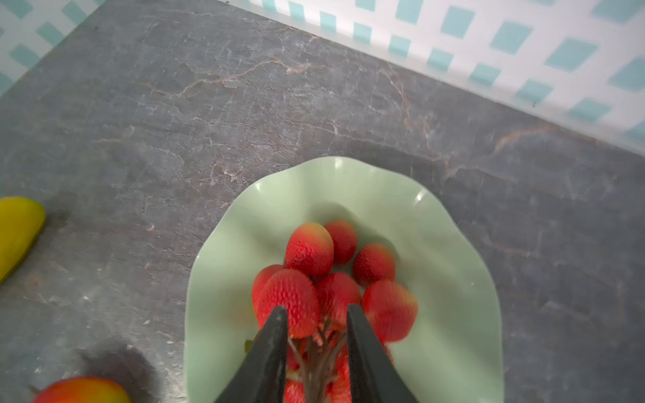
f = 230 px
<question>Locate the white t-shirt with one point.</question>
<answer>White t-shirt not visible</answer>
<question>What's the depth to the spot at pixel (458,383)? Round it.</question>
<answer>16 centimeters</answer>
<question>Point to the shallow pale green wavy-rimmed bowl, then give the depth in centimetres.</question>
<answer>(454,279), 18 centimeters</answer>
